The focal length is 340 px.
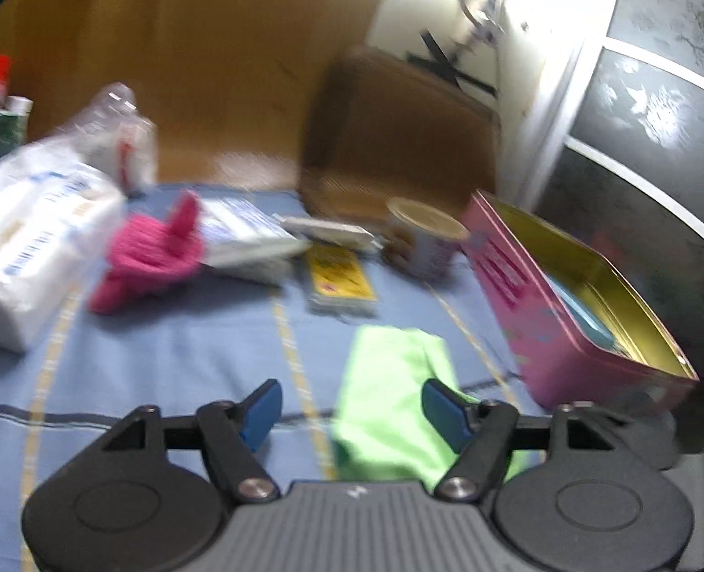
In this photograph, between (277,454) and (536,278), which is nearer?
(277,454)

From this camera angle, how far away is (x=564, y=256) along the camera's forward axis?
0.491m

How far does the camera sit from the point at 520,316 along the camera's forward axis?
0.922 ft

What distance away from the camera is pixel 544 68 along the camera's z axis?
1.774 feet

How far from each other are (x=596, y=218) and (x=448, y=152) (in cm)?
33.1

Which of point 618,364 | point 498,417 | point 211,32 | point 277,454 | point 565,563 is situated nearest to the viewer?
point 565,563

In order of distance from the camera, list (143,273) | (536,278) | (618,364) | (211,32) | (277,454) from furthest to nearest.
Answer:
1. (211,32)
2. (536,278)
3. (618,364)
4. (143,273)
5. (277,454)

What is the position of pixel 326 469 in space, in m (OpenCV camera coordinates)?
(-0.013, 0.088, 0.147)

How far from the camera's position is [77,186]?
0.189 meters

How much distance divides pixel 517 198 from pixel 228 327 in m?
0.706

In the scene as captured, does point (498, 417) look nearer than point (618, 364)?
Yes

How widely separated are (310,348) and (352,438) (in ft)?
0.230

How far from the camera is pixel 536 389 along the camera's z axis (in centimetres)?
23.5

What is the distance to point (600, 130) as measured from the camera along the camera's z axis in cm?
50.3

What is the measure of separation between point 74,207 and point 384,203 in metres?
0.407

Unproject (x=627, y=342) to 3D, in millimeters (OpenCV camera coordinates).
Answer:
(425, 79, 394)

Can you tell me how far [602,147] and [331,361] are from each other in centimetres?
67.8

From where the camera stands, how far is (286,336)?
213mm

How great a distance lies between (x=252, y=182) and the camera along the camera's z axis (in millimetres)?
438

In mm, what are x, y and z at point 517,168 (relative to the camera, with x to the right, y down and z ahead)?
(362, -263, 661)

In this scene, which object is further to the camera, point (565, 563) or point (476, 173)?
point (476, 173)

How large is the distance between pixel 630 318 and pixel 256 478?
574 millimetres

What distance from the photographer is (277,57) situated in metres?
0.382
